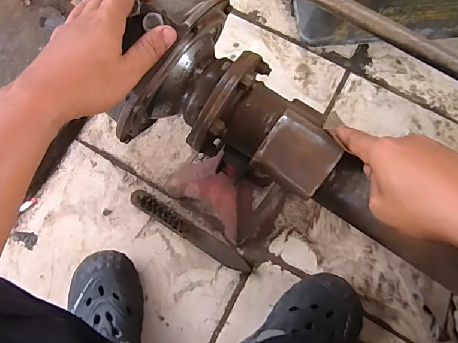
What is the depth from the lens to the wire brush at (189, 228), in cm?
65.4
